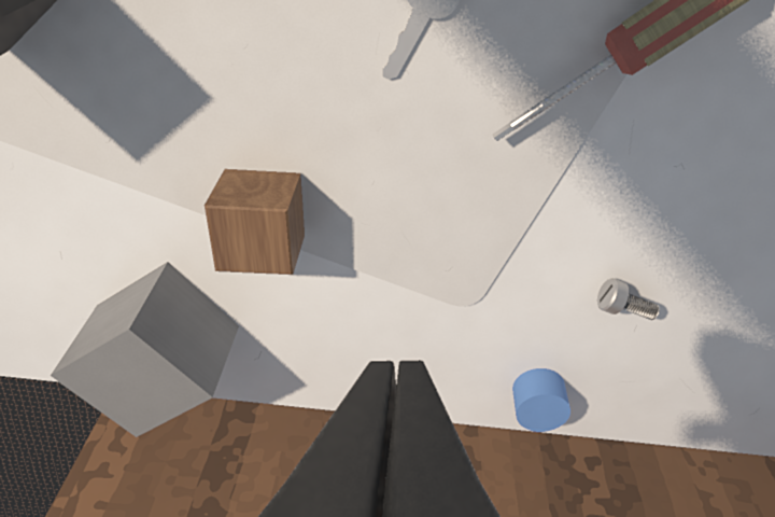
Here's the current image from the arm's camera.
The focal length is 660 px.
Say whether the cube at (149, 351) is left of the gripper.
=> yes
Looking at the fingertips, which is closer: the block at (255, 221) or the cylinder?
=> Go with the block.
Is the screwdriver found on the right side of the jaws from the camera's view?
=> yes
